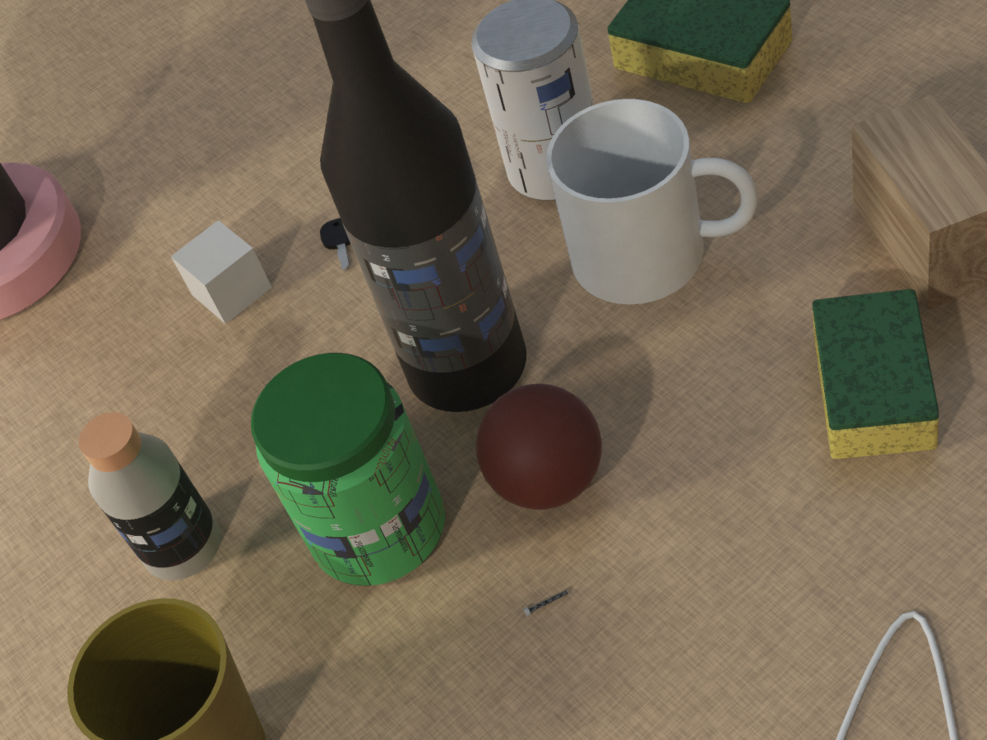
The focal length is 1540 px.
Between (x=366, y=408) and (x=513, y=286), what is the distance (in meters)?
0.219

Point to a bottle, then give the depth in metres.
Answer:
(149,497), 0.831 metres

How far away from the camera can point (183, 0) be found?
4.028 ft

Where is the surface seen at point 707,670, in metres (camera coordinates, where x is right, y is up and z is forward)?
(0.110, -0.155, 0.792)

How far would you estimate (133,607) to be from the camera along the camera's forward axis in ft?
2.516

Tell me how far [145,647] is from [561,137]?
0.380 metres

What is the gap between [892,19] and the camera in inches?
41.48

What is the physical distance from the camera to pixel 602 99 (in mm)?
1063

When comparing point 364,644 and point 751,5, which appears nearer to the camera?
point 364,644

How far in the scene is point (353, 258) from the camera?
1.019 meters

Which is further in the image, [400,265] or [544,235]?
[544,235]

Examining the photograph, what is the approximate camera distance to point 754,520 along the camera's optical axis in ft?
2.755

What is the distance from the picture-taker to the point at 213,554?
0.895m

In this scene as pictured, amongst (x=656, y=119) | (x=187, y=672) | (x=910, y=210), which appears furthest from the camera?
(x=656, y=119)

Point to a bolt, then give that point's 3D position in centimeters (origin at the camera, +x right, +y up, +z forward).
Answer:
(544,603), at (2.8, -12.6, 83.1)

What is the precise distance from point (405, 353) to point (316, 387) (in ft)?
0.341

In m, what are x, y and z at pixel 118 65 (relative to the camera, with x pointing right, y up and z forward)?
(-0.291, 0.236, 1.194)

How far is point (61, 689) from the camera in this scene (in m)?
0.863

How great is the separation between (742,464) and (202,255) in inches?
14.71
